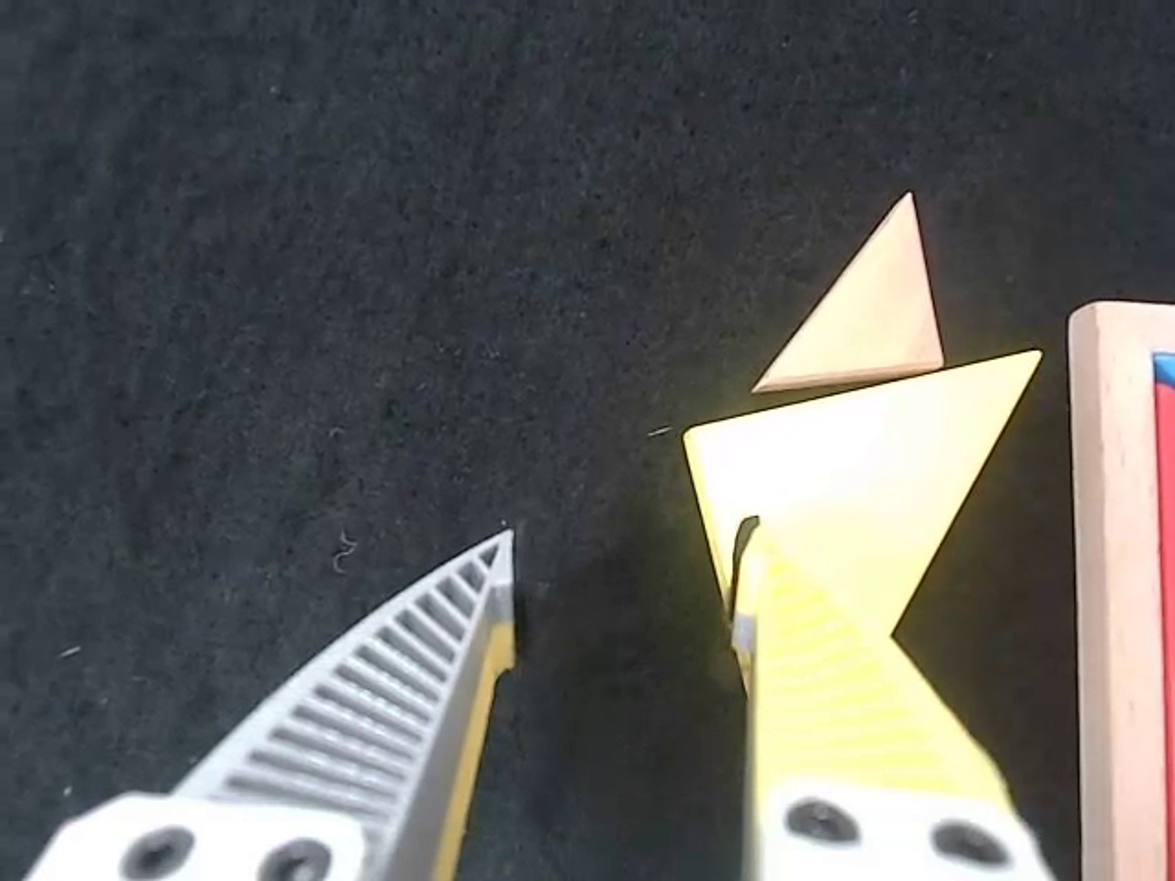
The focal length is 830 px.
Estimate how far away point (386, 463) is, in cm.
15.2
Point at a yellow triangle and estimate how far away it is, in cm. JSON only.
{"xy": [863, 468], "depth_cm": 14.8}
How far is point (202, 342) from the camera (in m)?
0.154
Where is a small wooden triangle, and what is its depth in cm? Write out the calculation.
Position in the image: (867, 322)
Edge pixels: (829, 290), (932, 370)
Size in pixels = √((932 − 829)² + (370 − 290)²) = 130 px
True size ≈ 2.5 cm
Depth = focal length × true size / size in pixels = 830 × 2.5 / 130 = 16.0 cm
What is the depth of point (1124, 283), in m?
0.163
